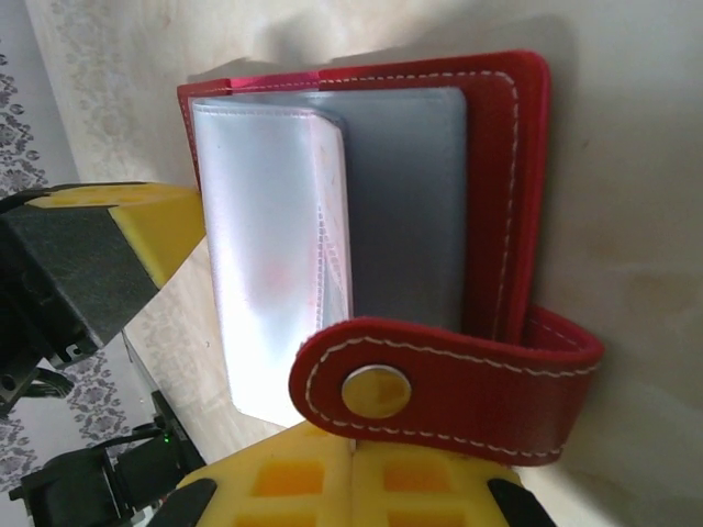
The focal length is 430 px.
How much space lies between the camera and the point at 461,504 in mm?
58

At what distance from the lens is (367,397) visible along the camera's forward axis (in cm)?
6.5

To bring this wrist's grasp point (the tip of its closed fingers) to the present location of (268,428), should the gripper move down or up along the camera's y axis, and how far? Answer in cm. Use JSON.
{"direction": "down", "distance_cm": 4.8}

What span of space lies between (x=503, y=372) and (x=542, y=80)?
4.3cm

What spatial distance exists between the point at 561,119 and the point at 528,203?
0.53 inches

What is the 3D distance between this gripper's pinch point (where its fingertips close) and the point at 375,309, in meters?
0.027

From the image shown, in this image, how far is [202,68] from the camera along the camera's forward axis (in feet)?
0.526

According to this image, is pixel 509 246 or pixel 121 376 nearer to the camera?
pixel 509 246

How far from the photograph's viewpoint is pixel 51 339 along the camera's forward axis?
0.170 metres

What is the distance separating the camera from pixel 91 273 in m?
0.160

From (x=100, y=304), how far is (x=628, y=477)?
0.564ft

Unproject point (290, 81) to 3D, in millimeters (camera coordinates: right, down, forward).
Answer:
(-15, -47, 108)

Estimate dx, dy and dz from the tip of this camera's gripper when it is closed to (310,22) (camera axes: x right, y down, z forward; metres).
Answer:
(-0.011, -0.094, 0.010)

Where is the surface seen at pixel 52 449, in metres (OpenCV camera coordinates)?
(-0.487, 0.295, 0.694)

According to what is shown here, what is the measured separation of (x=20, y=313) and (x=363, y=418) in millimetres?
161

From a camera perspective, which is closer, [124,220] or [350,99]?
[350,99]

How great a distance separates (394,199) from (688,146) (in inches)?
1.81

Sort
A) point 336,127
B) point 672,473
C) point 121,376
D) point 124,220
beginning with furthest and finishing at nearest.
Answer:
point 121,376
point 124,220
point 336,127
point 672,473

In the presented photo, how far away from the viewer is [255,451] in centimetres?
7.2

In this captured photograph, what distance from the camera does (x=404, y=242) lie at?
8.6 centimetres

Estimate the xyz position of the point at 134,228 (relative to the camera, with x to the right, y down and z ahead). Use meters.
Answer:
(-0.080, -0.015, 0.159)

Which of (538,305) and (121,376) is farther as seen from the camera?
(121,376)

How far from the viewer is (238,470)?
0.066 meters

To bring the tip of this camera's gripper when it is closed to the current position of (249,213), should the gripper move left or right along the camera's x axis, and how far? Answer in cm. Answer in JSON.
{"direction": "left", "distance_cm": 2.9}

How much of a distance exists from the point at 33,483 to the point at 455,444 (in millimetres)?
479

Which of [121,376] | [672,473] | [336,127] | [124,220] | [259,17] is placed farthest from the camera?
[121,376]

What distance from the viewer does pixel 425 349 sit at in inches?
2.47
